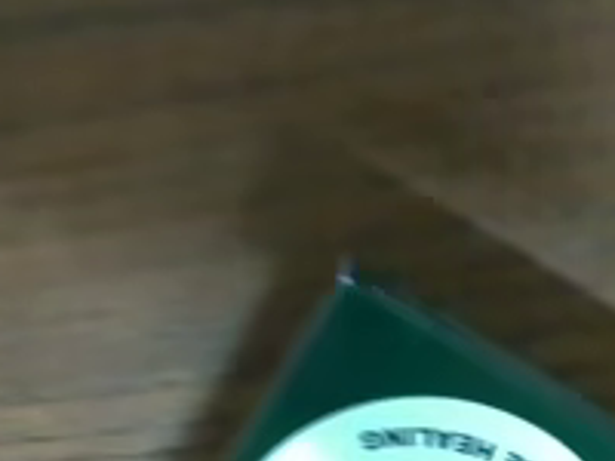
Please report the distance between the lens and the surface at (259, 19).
I'd estimate 15.2 cm.

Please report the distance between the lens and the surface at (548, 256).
I'd estimate 15.2 cm.

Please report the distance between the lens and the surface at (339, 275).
I'd estimate 15.3 cm.

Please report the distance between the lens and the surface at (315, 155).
I'd estimate 15.3 cm.

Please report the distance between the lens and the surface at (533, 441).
I'd estimate 12.8 cm.

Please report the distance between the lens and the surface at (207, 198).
I'd estimate 15.4 cm.

